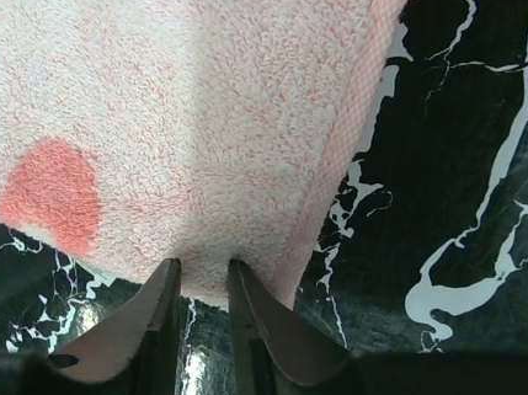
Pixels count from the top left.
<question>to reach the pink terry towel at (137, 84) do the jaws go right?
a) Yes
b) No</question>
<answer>b</answer>
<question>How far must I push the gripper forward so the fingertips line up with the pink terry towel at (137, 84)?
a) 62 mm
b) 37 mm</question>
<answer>b</answer>
